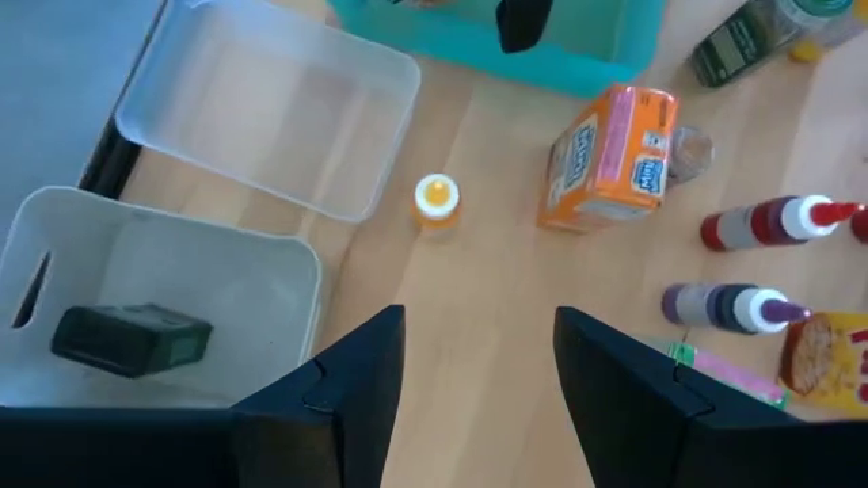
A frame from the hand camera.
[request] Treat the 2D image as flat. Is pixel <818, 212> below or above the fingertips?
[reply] above
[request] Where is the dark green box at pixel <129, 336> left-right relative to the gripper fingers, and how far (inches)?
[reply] 8 left
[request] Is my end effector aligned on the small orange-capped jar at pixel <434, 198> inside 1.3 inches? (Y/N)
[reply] Y
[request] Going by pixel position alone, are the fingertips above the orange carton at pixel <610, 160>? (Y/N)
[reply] N
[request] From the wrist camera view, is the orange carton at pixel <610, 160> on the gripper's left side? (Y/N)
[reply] N
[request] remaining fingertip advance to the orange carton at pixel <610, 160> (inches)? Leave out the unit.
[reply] 6
